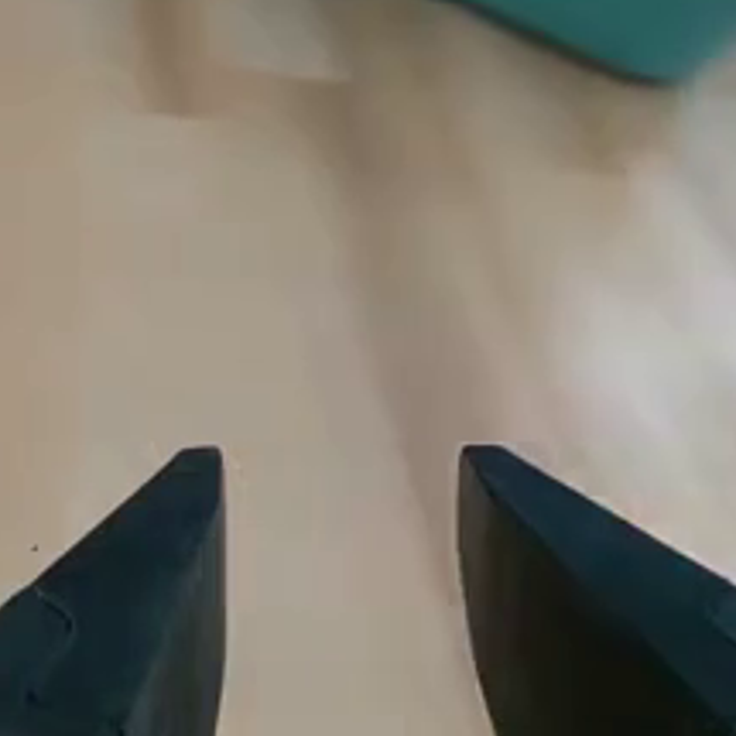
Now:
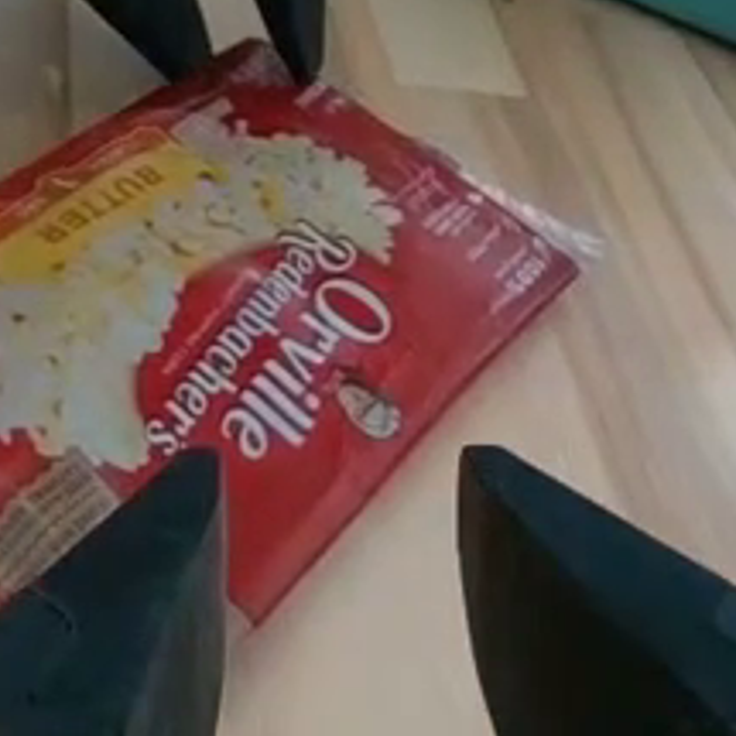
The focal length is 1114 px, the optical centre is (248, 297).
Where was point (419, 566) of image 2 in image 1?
hidden
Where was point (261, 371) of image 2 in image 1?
moved
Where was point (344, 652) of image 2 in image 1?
hidden
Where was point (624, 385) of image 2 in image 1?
[412, 348]
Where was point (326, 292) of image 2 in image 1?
moved
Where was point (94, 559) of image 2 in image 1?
on the gripper
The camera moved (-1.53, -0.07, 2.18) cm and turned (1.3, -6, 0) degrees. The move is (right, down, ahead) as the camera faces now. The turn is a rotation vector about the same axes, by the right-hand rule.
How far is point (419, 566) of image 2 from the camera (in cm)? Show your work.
Same point in image 1: hidden, so can't triangulate
Estimated depth: about 20.8 cm
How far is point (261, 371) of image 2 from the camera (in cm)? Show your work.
Same point in image 1: it moved, so can't triangulate
Estimated depth: about 21.3 cm
